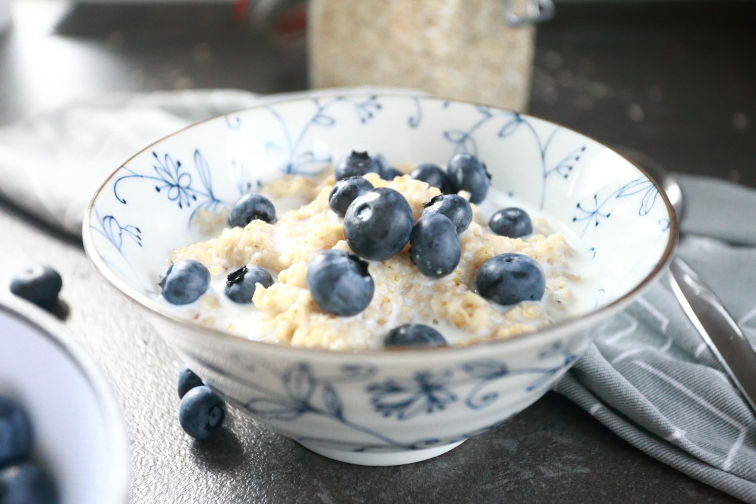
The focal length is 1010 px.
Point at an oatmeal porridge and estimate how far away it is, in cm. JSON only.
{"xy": [387, 276], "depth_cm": 26.2}
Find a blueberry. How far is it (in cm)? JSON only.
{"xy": [378, 223], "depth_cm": 25.4}
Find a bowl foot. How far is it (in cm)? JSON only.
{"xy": [382, 457], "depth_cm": 25.9}
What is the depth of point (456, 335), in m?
0.252
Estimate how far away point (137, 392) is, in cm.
29.5
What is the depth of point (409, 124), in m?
0.344
